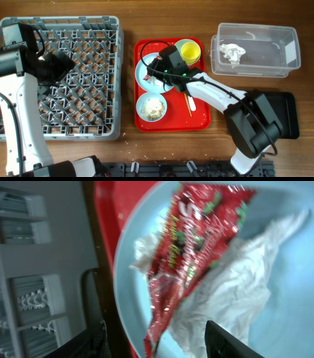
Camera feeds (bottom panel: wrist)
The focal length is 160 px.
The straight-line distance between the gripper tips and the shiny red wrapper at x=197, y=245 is 60 millimetres.
